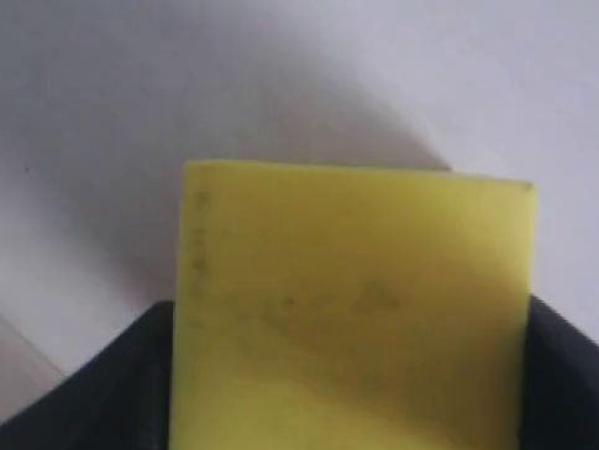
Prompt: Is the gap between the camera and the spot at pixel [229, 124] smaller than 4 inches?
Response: No.

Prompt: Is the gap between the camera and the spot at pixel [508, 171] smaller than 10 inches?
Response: Yes.

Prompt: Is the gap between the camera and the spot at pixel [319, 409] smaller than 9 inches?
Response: Yes.

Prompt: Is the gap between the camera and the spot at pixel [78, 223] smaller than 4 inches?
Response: No.

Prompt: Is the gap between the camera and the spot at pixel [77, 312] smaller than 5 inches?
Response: No.

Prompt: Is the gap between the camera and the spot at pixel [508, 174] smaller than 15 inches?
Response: Yes.

